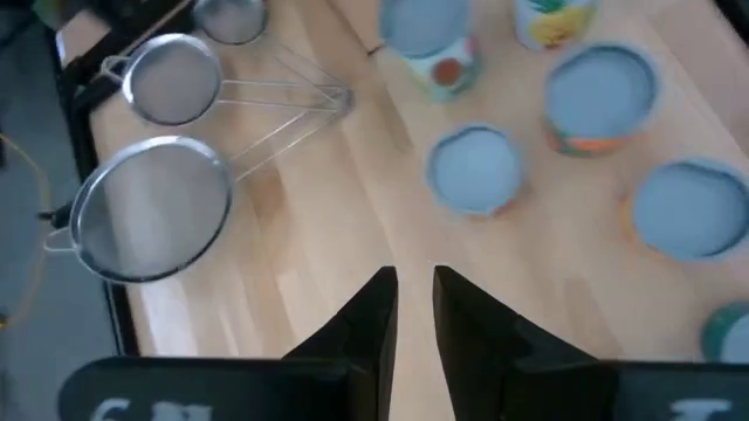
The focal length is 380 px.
| the small teal can at x=723, y=340 side relative to gripper (left/right) | Right. |
| the small teal can at x=723, y=340 forward separation from the gripper tips along the gripper's axis | 0.090m. |
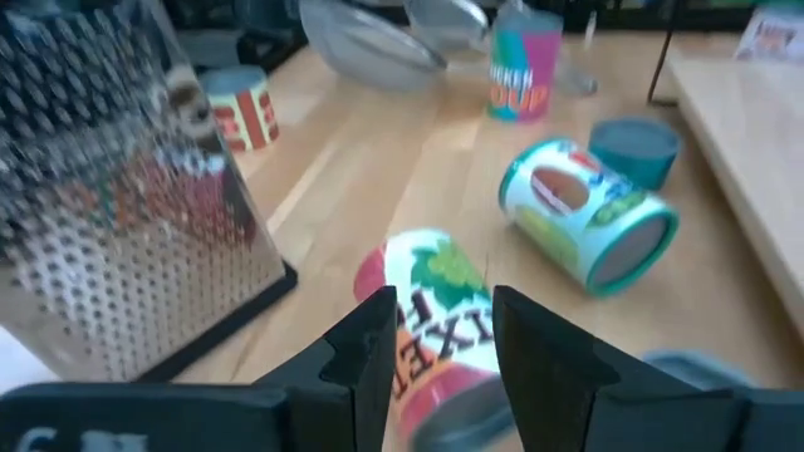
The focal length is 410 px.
| the can at x=601, y=225 side relative to gripper (left/right) | Right. |
| the can at x=601, y=225 forward separation from the gripper tips along the gripper's axis | 0.104m. |
